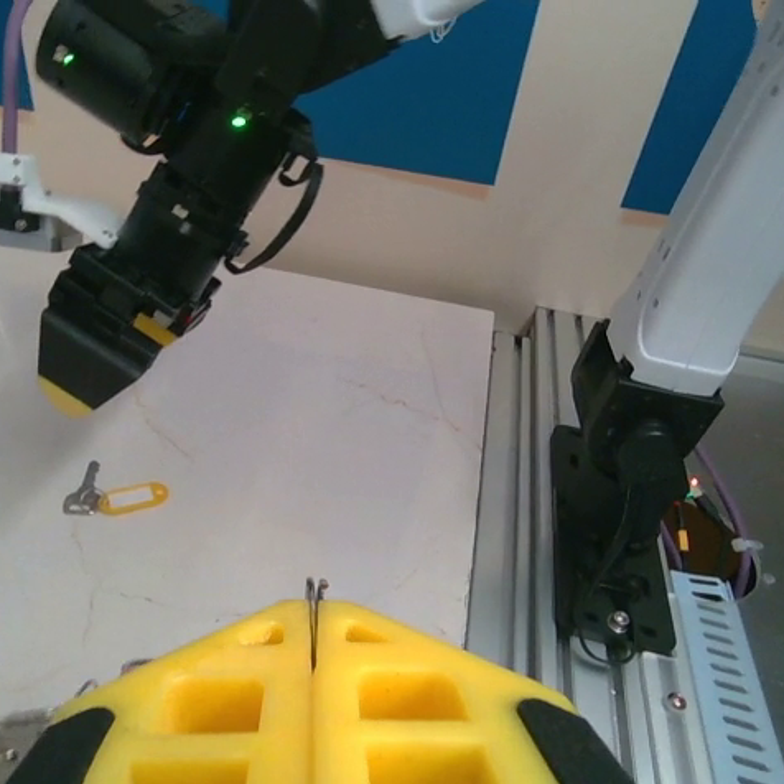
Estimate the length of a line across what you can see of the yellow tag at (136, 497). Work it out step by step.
Physical size ≈ 4.8 cm
Endpoints: (99, 507), (166, 490)
Apparent size = √((166 − 99)² + (507 − 490)²) = 69 px
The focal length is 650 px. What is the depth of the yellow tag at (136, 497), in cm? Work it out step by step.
Depth = focal length × physical size / apparent size = 650 × 4.8 / 69 = 45.2 cm
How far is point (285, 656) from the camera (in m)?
0.074
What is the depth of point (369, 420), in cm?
55.1
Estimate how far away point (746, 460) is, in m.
0.543
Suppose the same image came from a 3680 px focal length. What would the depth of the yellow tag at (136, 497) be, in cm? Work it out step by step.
Depth = focal length × physical size / apparent size = 3680 × 4.8 / 69 = 256.0 cm
